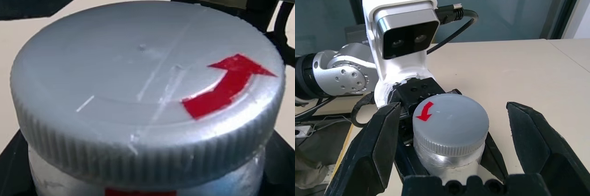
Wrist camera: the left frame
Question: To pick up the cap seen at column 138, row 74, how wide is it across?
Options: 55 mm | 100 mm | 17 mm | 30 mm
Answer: 55 mm

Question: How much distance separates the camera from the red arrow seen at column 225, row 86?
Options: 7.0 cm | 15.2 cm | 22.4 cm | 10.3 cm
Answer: 7.0 cm

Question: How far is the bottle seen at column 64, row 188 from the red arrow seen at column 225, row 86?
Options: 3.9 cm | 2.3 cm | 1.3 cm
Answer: 3.9 cm

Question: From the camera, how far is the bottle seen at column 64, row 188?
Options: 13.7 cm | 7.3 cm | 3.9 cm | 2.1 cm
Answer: 7.3 cm

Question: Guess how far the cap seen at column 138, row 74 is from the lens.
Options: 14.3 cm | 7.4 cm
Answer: 7.4 cm

